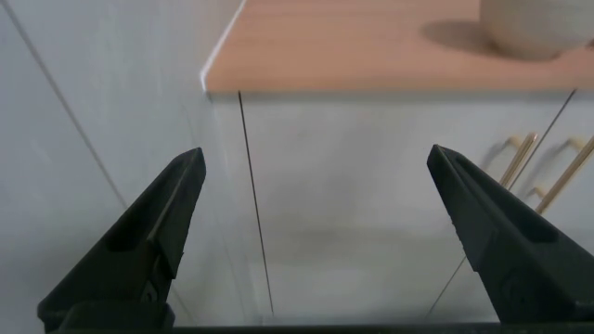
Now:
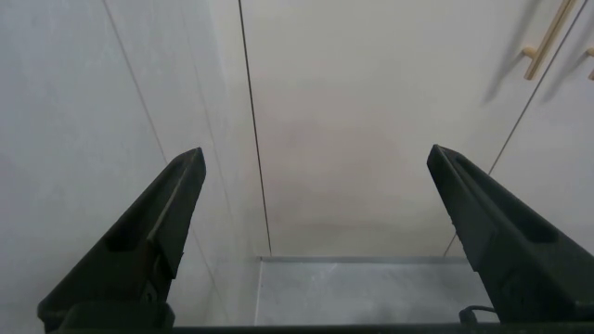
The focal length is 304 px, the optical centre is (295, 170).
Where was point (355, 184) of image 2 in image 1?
[345, 272]
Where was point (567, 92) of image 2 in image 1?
hidden
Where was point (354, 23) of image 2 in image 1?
[341, 181]
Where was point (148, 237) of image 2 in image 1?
on the gripper
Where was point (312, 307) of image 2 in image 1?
out of view
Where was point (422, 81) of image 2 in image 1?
[400, 212]
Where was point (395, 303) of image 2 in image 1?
out of view
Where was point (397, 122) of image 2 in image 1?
[380, 235]
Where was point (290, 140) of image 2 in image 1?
[290, 247]
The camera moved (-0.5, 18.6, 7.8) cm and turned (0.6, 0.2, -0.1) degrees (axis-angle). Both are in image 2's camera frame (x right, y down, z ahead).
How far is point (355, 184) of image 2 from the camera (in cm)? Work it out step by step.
Same point in image 1: (345, 272)
Lens distortion: small
Corrected for the turn = (345, 272) rotated by (-0.6, -0.2, 0.1) degrees = (344, 276)
Disparity in y = 276 − 184 = 92 px
Pixels from centre = 276 − 170 = 106 px
Depth = (focal length × move down − pixels from centre × move ahead) ÷ disparity = (304 × 18.6 − 106 × 7.8) ÷ 92 = (5654.4 − 826.8) ÷ 92 = 4827.6 ÷ 92 = 52.5 cm
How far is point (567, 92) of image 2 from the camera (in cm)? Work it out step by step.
Same point in image 1: hidden, so can't triangulate
Estimated depth ≈ 40.7 cm
